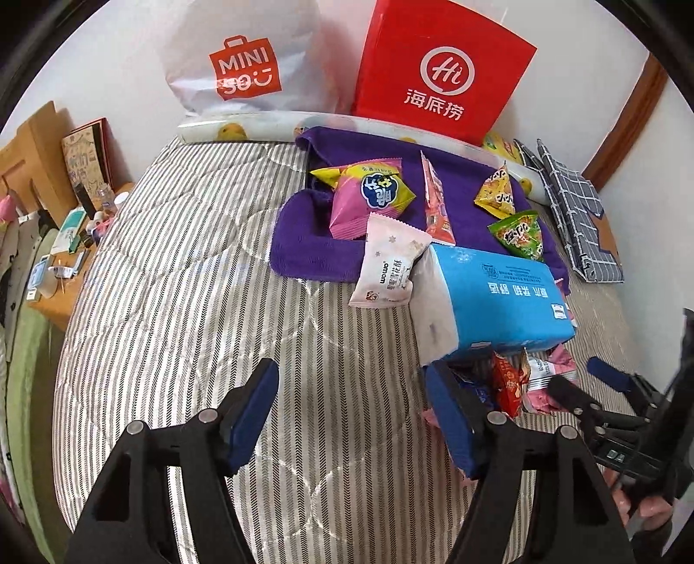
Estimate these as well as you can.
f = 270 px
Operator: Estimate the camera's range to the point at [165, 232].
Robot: ~21.9 centimetres
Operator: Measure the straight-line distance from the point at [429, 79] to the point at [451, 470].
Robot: ~47.4 centimetres
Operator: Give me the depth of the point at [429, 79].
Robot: ~28.6 centimetres
